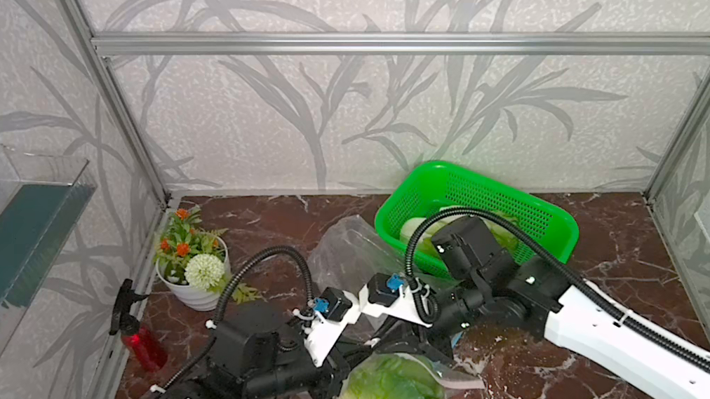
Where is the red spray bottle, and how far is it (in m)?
(150, 354), 0.916 m
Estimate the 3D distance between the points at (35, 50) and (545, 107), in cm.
94.5
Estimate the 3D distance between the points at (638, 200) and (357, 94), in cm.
70.8
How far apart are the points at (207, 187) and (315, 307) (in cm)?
77.8
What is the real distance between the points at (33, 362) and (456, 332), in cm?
69.4
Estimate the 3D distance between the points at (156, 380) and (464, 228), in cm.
66.8
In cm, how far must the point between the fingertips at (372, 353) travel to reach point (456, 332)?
13.1
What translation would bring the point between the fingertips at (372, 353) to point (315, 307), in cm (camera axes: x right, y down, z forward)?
-6.4, -7.8, -11.2
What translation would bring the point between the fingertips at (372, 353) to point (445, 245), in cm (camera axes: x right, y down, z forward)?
8.7, -15.1, -10.7
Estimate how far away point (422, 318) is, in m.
0.62
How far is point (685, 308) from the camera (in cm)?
103.4
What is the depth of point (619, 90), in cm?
106.6
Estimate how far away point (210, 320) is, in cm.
54.4
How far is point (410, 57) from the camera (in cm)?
101.0
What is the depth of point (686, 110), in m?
1.10
